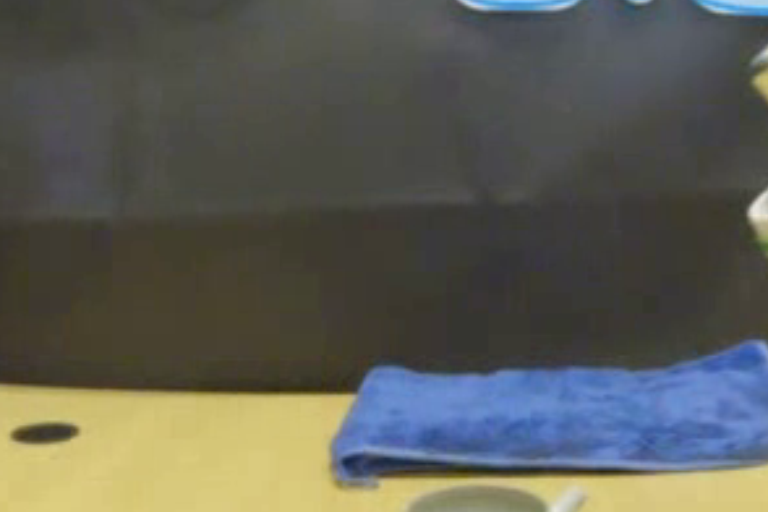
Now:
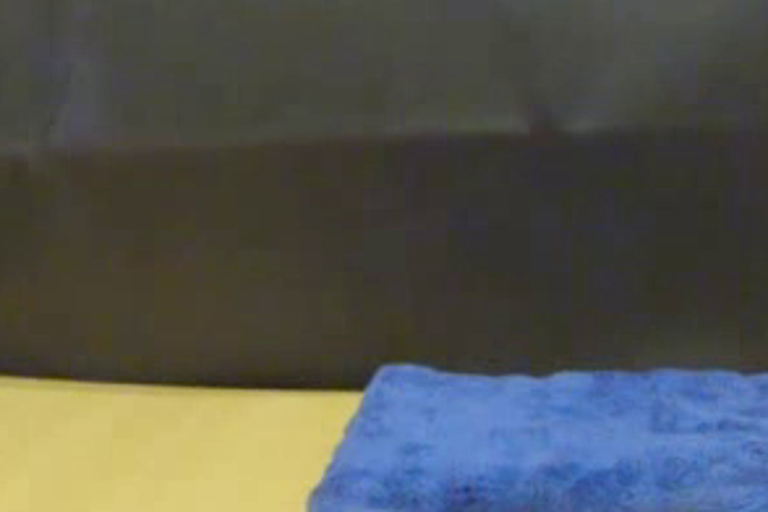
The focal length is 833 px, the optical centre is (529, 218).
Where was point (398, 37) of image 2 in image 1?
[379, 134]
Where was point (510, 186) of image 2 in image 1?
[460, 239]
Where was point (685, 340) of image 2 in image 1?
[591, 350]
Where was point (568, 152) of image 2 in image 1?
[501, 214]
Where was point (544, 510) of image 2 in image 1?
[483, 446]
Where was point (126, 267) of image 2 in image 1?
[179, 299]
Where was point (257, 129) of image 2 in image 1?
[279, 199]
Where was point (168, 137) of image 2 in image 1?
[213, 204]
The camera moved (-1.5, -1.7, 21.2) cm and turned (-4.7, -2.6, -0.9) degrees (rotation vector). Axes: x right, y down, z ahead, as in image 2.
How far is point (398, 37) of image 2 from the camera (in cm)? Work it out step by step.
Match in image 1: (379, 134)
Lens distortion: too large to triangulate
Depth: about 50.0 cm
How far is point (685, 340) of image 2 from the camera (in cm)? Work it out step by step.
Match in image 1: (591, 350)
Lens distortion: too large to triangulate
Depth: about 55.3 cm
